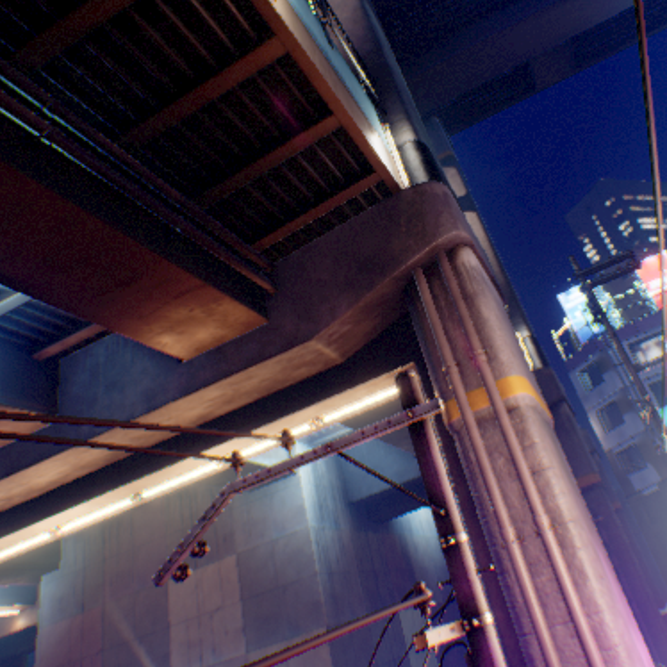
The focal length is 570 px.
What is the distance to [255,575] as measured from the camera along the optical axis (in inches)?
851

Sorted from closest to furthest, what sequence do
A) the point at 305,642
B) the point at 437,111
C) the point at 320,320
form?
1. the point at 305,642
2. the point at 320,320
3. the point at 437,111

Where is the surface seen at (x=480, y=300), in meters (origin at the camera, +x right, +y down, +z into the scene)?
(2.73, -0.64, 10.27)

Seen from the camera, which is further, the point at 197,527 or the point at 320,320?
the point at 320,320

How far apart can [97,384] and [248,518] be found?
1087 centimetres

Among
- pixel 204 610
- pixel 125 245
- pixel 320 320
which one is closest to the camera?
pixel 125 245

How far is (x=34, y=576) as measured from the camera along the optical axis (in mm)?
26201

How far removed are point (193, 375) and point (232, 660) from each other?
523 inches

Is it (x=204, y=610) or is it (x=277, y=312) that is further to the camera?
(x=204, y=610)

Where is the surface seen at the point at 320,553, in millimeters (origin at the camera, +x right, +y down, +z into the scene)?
(-312, 7398, 21178)

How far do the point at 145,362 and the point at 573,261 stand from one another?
1209cm

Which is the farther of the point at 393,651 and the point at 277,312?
the point at 393,651

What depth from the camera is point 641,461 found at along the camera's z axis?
37.5 meters

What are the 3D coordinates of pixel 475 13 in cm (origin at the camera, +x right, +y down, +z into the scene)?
(697, -1577, 2558)

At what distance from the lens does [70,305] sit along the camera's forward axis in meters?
9.99

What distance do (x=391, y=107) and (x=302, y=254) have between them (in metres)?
4.25

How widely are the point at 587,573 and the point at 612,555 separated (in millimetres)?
12269

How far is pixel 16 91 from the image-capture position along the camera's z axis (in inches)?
301

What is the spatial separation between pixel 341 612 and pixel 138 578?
8.12 meters

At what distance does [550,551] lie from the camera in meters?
8.33

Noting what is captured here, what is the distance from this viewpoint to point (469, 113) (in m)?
31.9

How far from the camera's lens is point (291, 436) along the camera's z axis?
546cm

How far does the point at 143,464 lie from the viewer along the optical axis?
45.7ft
